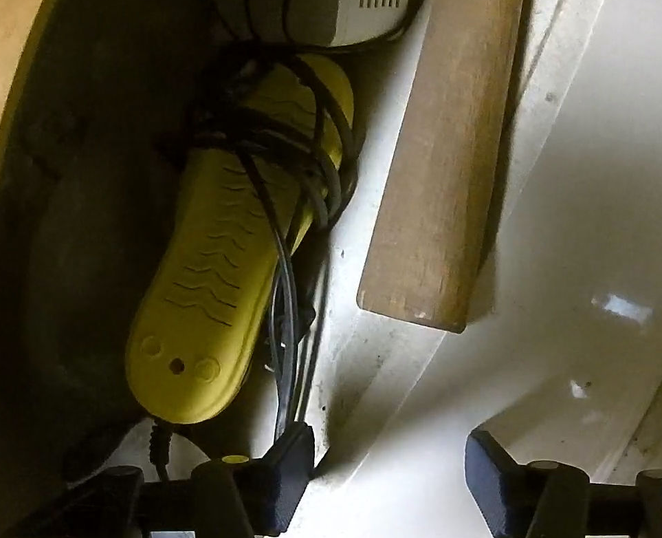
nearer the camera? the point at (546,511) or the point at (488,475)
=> The point at (546,511)
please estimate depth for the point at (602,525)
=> Approximately 0.081 m
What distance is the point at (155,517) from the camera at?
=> Approximately 0.086 m
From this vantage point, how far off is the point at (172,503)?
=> Approximately 0.089 m
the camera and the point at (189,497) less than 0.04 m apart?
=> No
